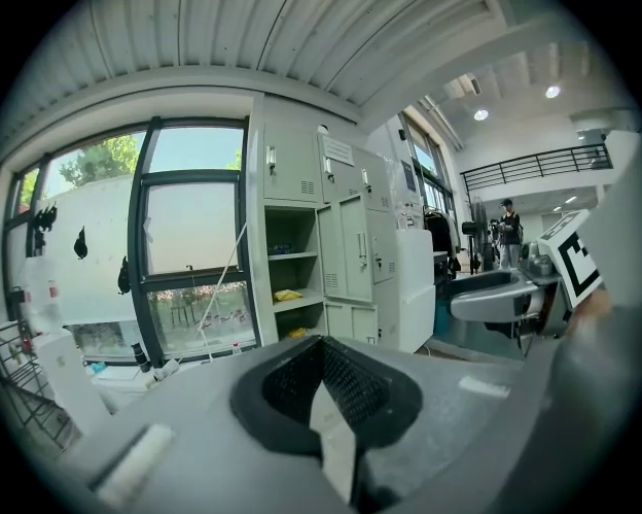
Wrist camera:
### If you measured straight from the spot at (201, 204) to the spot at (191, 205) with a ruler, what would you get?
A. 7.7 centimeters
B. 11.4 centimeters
A

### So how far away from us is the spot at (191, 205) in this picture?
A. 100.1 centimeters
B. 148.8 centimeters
A

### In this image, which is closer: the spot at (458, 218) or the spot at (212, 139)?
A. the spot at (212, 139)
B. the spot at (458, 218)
A

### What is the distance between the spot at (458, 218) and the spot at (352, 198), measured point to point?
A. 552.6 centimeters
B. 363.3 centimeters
A

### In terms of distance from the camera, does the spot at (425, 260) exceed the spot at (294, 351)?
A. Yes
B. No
A

